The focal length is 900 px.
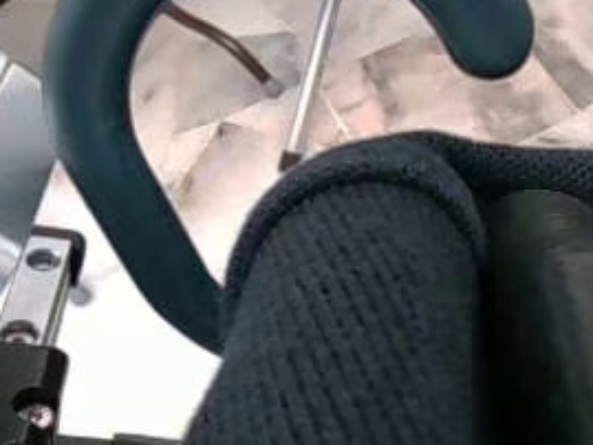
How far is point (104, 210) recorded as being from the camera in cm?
9.2

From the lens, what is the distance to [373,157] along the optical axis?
77 mm

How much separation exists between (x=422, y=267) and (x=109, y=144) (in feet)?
0.12

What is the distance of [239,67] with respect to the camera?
1206 millimetres

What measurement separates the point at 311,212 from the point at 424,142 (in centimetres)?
2.1

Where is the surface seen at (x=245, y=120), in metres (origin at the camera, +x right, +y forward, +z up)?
(-0.063, 1.142, 0.131)

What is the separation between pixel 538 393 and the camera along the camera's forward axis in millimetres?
64

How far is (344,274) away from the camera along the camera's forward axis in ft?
0.21

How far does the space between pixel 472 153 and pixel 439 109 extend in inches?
41.30

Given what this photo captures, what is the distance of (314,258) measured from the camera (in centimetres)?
6.7

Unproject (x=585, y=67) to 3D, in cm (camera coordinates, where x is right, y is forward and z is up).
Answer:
(37.8, 113.9, 20.2)

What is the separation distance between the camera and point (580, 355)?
63mm

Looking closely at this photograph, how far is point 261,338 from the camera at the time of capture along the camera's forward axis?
6.4 cm

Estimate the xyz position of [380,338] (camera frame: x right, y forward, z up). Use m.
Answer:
(0.006, 0.062, -0.008)

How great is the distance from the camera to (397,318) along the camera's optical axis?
0.06 m

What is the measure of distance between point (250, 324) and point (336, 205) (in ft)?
0.04
